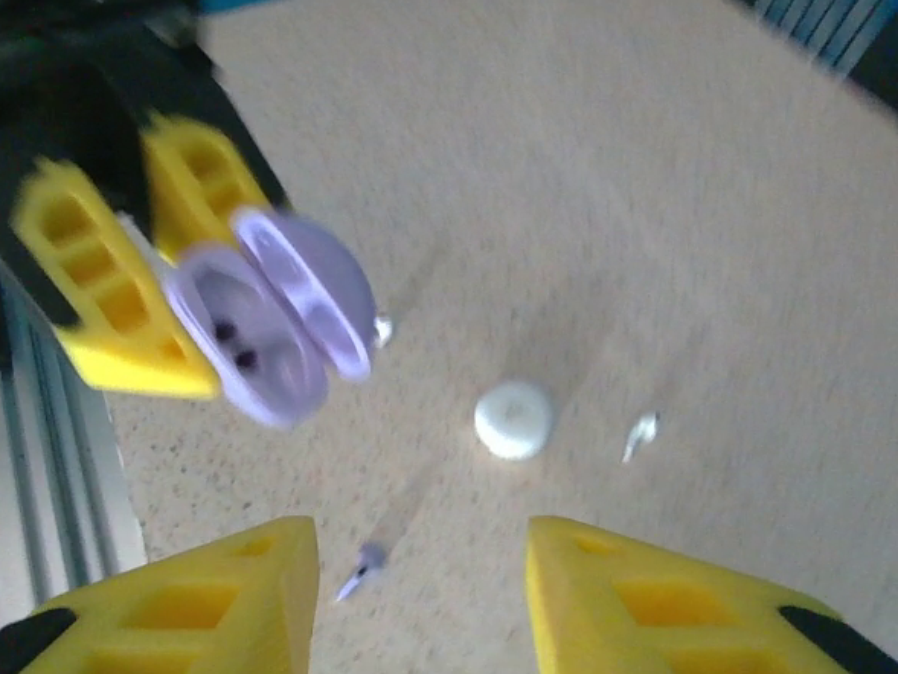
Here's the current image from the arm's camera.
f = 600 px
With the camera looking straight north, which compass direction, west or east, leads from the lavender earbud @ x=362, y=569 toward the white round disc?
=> east
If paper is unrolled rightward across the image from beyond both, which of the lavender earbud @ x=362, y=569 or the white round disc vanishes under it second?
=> the white round disc
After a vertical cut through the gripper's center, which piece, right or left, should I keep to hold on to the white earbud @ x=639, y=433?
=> right
